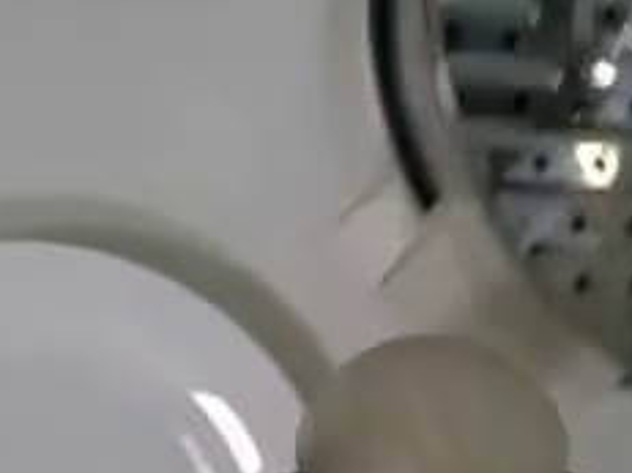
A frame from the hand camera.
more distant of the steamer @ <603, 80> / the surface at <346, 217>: The surface at <346, 217>.
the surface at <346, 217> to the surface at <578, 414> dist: 0.176 m.
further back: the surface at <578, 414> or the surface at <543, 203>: The surface at <578, 414>.
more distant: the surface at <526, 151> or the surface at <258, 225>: The surface at <258, 225>.
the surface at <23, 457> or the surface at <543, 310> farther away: The surface at <23, 457>.
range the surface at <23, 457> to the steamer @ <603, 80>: 0.321 m.
